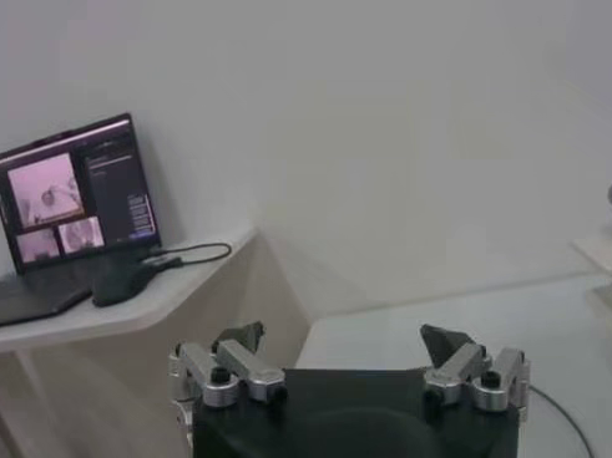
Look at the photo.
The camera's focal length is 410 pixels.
Find the depth of pixel (530, 314). In cm, please.
Answer: 59.8 cm.
Could you check which is nearer to the camera, pixel (539, 98) or pixel (55, 161)?
Answer: Pixel (539, 98).
how far is it the laptop at (71, 193) to pixel (433, 207)
In cm, please.
Answer: 68.9 cm.
Verify: pixel (433, 207) has smaller depth from the camera than the laptop at (71, 193).
Answer: Yes.
Tell me if pixel (306, 217) is beyond 30 cm from the camera.
Answer: Yes.
Distance of pixel (306, 217) relative to pixel (530, 314)? In cm, please.
Answer: 40.3 cm.
Estimate the camera's range to pixel (163, 154). In cm, please.
Answer: 79.5 cm.
